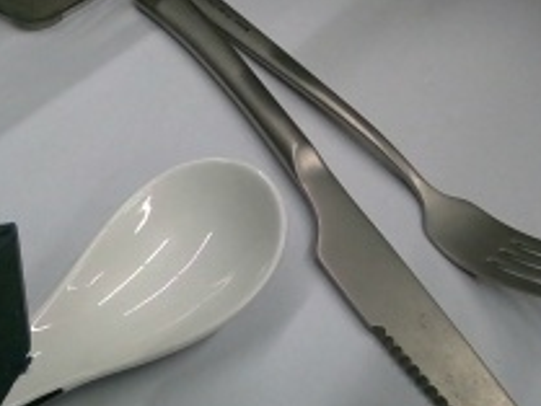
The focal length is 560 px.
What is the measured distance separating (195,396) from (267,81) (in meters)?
0.12

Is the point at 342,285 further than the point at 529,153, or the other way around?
the point at 529,153

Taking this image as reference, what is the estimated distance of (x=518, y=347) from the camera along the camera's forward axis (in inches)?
5.77

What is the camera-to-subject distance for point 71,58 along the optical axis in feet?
0.65

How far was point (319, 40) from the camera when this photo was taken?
223 millimetres

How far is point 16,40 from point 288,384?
15.5cm

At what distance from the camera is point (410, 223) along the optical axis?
168 mm

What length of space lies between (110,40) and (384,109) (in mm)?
103

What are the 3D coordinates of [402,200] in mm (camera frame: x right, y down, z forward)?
(40, -1, 174)

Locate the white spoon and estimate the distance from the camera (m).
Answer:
(166, 252), 0.137 m

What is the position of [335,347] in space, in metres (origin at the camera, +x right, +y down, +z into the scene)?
(0.016, 0.036, 0.140)

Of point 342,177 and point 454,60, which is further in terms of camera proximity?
point 454,60

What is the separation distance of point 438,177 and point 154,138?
9.2 cm

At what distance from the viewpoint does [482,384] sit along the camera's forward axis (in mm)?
137

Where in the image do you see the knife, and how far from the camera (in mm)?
[399,296], 149 mm

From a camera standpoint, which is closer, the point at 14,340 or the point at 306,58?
the point at 14,340

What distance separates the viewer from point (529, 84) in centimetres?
22.3

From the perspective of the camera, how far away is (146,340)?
0.13 metres

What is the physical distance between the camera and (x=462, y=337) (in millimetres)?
144
